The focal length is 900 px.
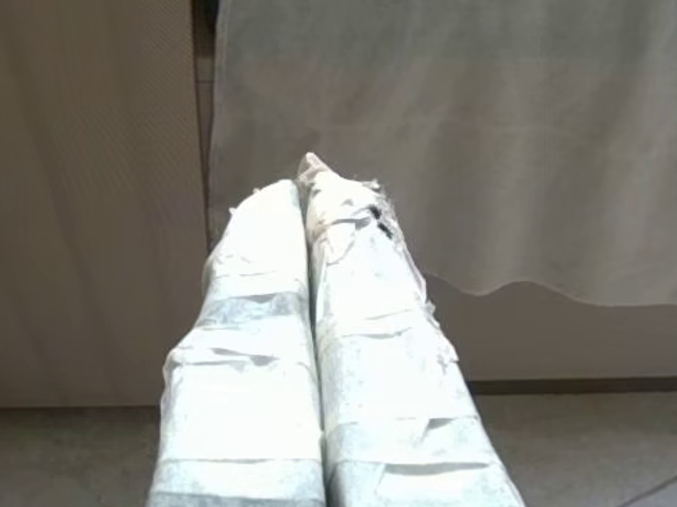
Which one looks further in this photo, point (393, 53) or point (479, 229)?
point (479, 229)

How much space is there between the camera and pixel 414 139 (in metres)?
0.431

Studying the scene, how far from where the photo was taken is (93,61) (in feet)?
1.146

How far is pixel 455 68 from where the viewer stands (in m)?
0.395

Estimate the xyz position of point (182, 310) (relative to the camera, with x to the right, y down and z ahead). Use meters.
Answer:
(-0.099, 0.036, 0.547)

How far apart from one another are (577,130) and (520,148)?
0.088 ft

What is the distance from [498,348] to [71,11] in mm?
428

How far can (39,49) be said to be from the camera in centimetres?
34.2

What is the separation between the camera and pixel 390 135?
1.388ft

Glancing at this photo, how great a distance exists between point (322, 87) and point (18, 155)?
14.4cm

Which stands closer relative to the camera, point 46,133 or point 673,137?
point 46,133

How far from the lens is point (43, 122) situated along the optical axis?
0.380 metres

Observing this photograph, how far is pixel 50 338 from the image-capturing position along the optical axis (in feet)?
1.877

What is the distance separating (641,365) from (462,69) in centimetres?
38.7

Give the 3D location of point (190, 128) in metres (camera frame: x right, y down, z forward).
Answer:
(-0.068, -0.056, 0.395)

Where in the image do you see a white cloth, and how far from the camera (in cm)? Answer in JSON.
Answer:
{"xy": [658, 94], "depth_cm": 41.7}

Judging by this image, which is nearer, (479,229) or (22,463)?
(479,229)

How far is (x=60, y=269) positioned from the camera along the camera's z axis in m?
0.494
